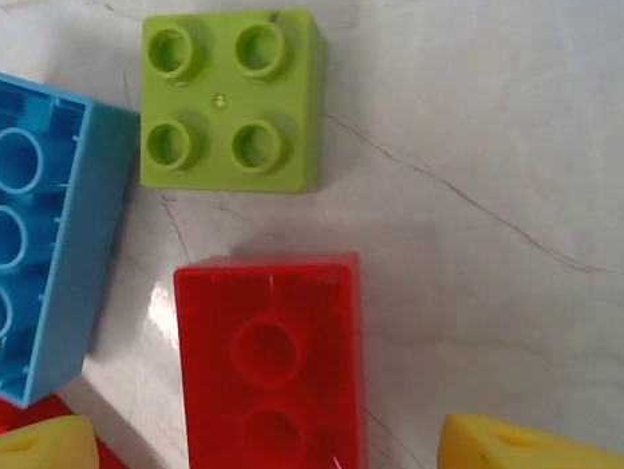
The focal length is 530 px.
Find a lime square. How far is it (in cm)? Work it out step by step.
Location: (230, 99)
Edges: (230, 189), (234, 12)
Apparent size = sqrt((234 - 230)**2 + (189 - 12)**2) = 177 px
Physical size ~ 3.1 cm
Depth = focal length * physical size / apparent size = 530 * 3.1 / 177 = 9.3 cm
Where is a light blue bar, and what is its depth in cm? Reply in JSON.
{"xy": [16, 229], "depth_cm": 10.8}
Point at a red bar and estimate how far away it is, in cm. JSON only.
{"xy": [271, 390], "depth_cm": 9.6}
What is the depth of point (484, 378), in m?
0.104
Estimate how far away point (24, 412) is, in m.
0.121
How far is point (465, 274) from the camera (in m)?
0.103
